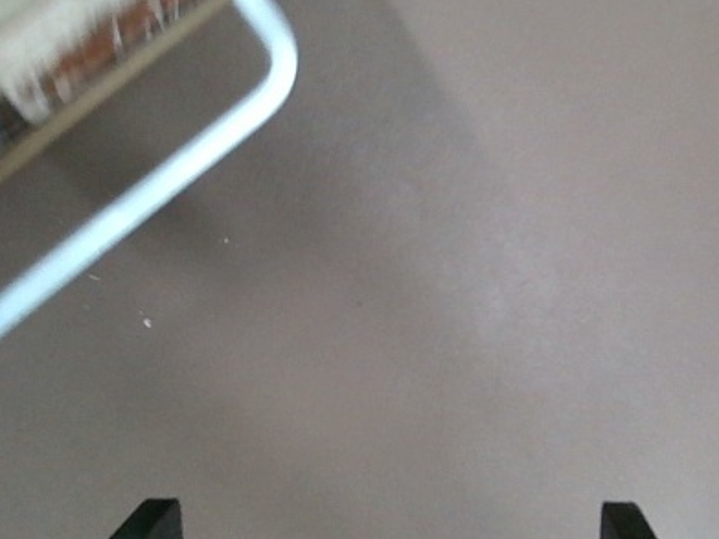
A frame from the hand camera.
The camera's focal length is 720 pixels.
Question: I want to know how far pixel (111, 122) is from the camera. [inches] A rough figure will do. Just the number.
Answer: 13

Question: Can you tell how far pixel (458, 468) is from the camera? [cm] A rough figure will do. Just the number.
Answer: 41

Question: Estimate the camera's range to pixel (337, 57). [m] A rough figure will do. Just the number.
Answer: 0.35

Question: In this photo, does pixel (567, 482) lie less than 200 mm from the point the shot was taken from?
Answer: Nope.

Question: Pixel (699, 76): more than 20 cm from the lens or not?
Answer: Yep.

